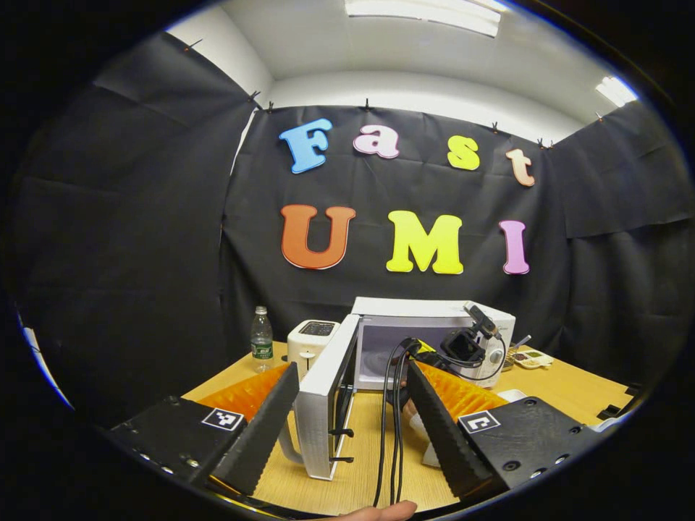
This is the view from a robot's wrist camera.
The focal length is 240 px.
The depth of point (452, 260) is 93.5 centimetres.
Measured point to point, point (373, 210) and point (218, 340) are 92.3 centimetres apart.
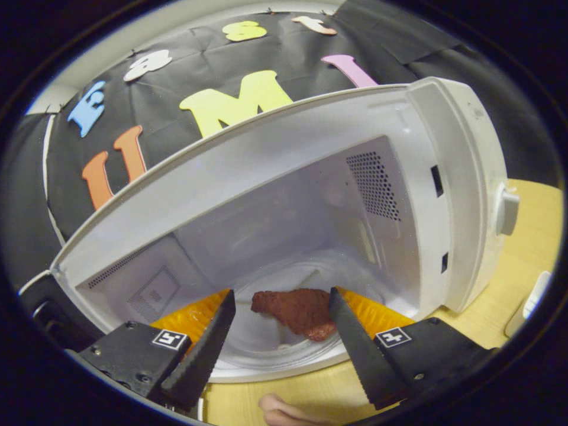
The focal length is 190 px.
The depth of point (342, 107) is 8.3 centimetres.
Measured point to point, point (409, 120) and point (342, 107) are 5.3 centimetres apart.
